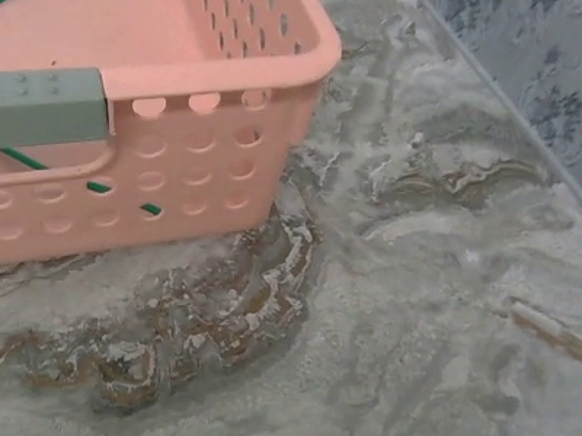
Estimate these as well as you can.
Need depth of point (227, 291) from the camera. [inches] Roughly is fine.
Close to 8 in.
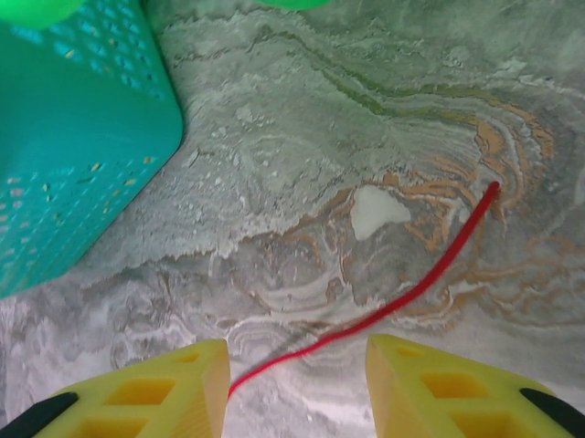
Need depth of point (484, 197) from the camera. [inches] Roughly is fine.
Close to 4 in.
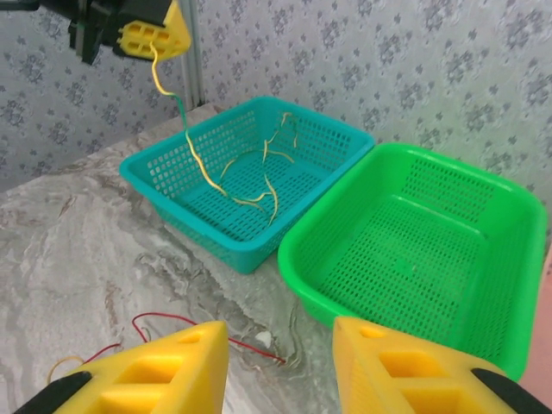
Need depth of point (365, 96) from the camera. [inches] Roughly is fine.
Close to 25 in.
